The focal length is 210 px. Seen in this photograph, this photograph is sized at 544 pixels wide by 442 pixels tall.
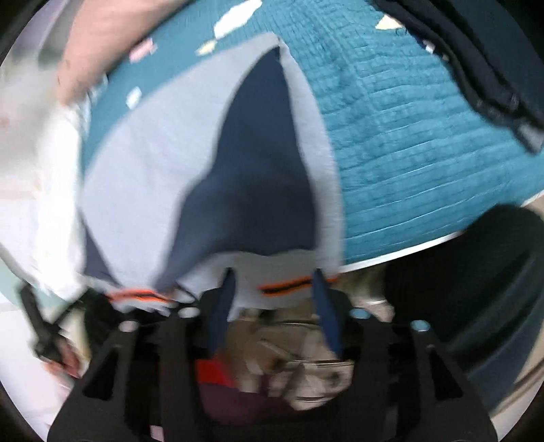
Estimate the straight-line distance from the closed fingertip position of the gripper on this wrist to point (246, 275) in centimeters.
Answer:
8.2

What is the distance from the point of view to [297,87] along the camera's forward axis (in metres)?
0.173

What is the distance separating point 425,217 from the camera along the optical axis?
147 millimetres

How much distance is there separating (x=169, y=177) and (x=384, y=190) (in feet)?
0.774

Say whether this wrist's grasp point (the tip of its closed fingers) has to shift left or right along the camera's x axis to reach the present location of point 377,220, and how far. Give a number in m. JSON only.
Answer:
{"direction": "right", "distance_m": 0.090}

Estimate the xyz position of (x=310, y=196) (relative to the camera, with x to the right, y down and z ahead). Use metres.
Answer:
(0.034, -0.024, 0.179)

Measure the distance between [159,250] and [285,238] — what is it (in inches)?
6.72

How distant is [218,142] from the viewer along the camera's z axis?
201mm

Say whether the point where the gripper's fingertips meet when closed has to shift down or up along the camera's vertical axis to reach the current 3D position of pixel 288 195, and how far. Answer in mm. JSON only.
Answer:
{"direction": "up", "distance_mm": 61}

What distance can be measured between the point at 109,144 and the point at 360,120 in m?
0.428

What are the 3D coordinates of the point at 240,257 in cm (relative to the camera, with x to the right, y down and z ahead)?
(-3.1, 3.4, 20.5)

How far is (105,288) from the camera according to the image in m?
0.303

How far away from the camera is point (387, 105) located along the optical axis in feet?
0.490

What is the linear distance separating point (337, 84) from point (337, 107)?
27 mm

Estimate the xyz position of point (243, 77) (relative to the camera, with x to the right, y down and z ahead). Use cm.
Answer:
(-3.1, -16.2, 19.3)

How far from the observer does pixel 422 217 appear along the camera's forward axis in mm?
148

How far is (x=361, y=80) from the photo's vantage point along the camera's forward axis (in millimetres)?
153

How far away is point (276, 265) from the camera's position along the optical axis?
19.4 centimetres

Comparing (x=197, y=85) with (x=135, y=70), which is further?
(x=135, y=70)

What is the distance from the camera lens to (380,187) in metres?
0.162

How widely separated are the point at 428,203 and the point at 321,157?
0.105 m

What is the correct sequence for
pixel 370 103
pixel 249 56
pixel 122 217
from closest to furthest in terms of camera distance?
pixel 370 103, pixel 249 56, pixel 122 217

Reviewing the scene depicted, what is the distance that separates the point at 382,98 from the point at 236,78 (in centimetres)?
15.9

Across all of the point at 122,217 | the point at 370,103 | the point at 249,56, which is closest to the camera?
the point at 370,103

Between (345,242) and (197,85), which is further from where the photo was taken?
(197,85)

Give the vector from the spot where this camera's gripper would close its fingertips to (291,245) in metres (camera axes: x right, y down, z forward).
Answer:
(0.016, -0.017, 0.059)

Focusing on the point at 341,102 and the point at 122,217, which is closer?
the point at 341,102
